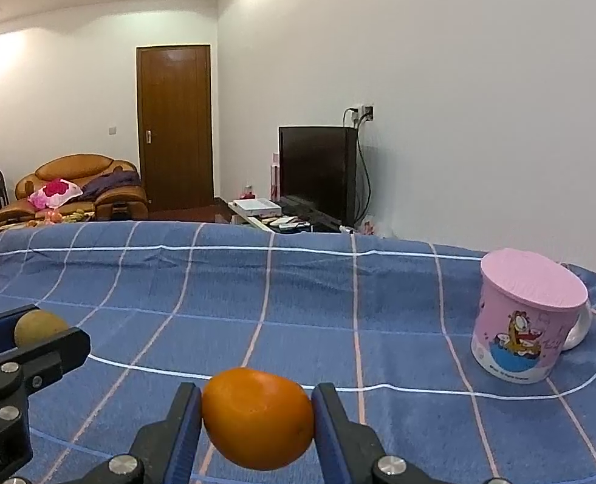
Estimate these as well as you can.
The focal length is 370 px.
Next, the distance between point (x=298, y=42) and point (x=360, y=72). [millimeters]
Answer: 773 millimeters
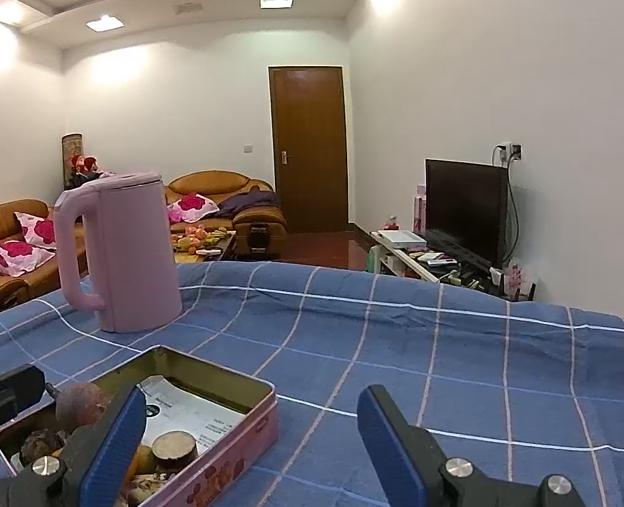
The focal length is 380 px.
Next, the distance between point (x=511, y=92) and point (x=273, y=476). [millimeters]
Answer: 1844 millimeters
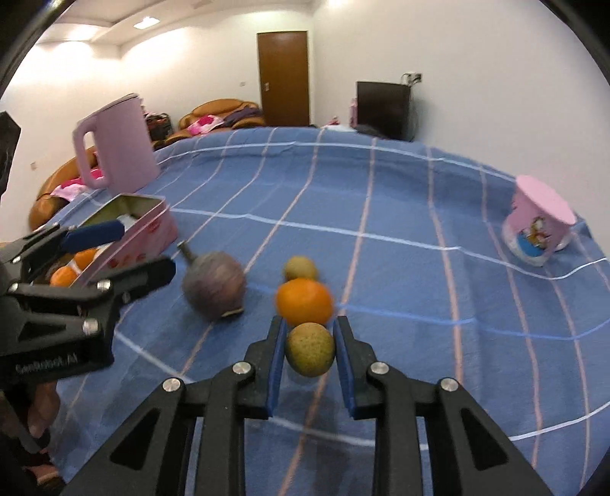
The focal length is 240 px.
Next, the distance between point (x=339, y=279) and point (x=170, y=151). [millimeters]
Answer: 519 millimeters
